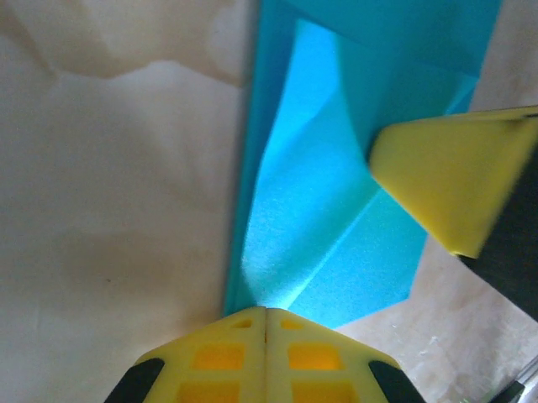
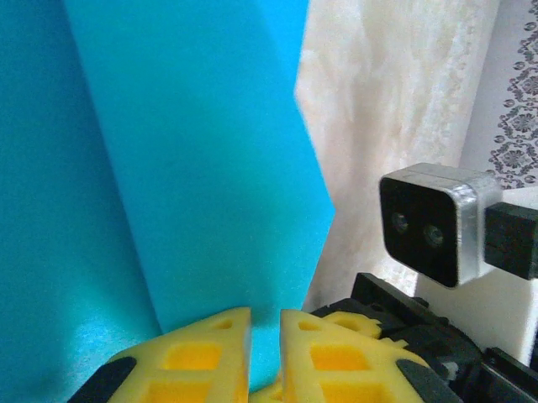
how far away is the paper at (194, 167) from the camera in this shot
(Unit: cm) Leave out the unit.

7.1

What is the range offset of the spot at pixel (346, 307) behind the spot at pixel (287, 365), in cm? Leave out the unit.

8.4

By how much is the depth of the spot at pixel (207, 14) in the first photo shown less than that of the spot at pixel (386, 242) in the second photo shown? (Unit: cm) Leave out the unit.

9.6

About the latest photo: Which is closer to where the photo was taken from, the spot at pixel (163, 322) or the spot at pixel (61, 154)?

spot at pixel (61, 154)

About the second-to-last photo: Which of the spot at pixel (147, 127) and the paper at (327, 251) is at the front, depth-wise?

spot at pixel (147, 127)

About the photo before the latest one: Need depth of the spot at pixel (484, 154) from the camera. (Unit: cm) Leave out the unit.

7.1

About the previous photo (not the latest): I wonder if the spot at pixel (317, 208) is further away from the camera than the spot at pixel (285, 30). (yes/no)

yes

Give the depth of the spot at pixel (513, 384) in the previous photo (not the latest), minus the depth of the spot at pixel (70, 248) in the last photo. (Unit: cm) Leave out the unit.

32.8

